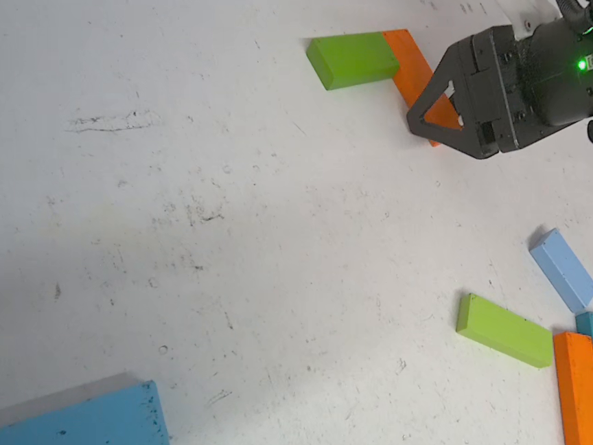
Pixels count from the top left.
Question: Could you work out the distance between the orange block at <407, 64> and the green block at <349, 61>?
Options: 1.3in | 2.1in
Answer: 2.1in

Question: depth from camera for the orange block at <407, 64>
Options: 3.1in | 6.4in | 13.6in
Answer: 13.6in

Question: What's the depth to the green block at <349, 61>?
Options: 12.8in | 25.7in | 3.2in | 6.4in
Answer: 12.8in

Question: What's the distance from my viewpoint to the point at <366, 79>?
Options: 13.1in | 6.8in
Answer: 13.1in

Question: What is the depth value of the point at <228, 437>?
Options: 63.9in | 33.1in | 17.2in | 8.9in
Answer: 8.9in

Question: Which one's further back, the point at <97, 349> or the point at <111, 18>?
Options: the point at <97, 349> | the point at <111, 18>
Answer: the point at <111, 18>

Question: I want to know how far the point at <94, 86> is from the camera.
Options: 10.7in | 6.5in
Answer: 10.7in

